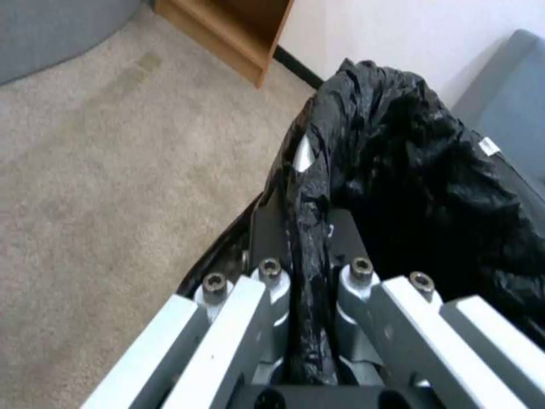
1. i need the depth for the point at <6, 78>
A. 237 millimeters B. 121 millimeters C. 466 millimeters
C.
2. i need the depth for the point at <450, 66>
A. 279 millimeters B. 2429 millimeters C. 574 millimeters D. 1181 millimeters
D.
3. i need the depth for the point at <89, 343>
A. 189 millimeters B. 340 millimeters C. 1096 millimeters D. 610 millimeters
B.
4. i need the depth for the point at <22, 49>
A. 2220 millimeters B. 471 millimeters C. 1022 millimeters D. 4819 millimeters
B.
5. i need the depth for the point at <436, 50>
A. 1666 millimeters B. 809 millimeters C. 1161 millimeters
C.
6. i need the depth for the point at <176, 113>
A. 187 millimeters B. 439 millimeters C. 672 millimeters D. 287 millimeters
C.
